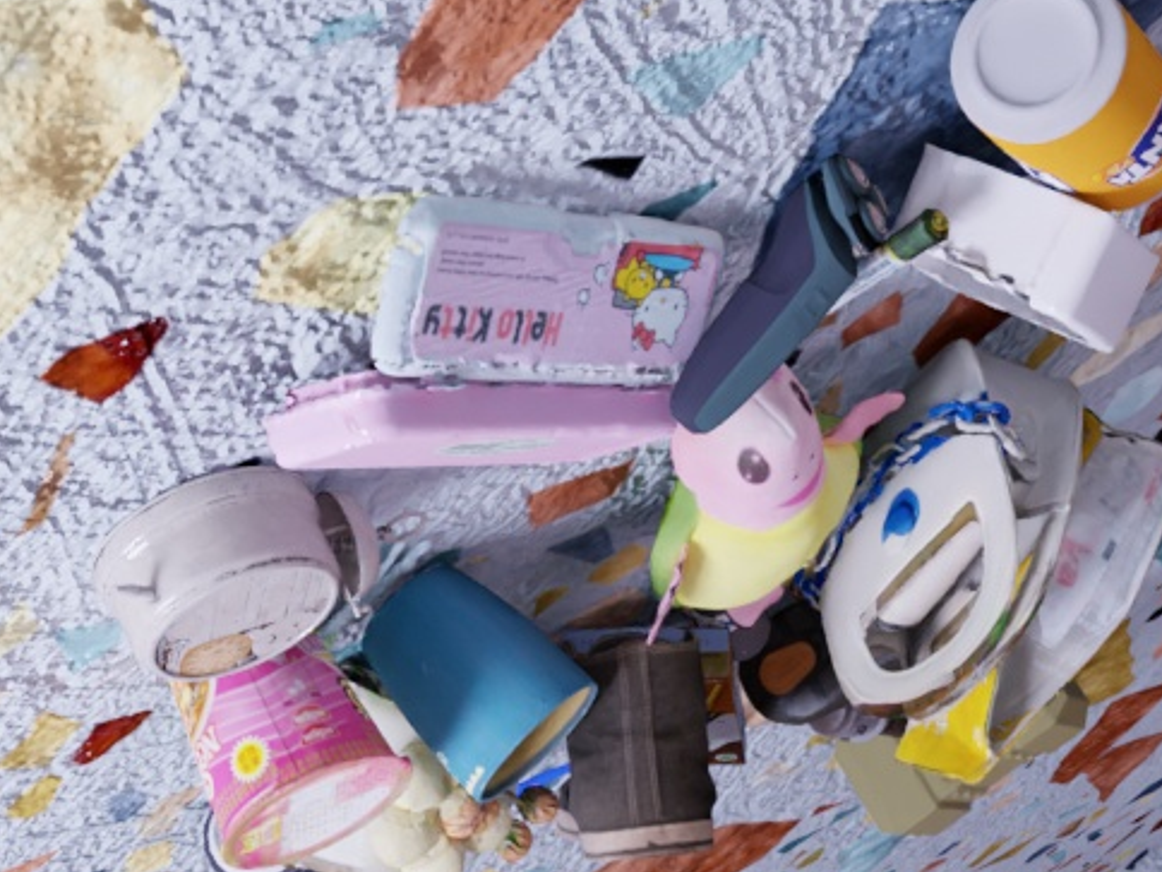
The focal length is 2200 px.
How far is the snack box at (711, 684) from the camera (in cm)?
137.7
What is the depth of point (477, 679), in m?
1.100
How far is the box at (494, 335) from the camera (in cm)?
94.4
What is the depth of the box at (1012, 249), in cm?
104.8
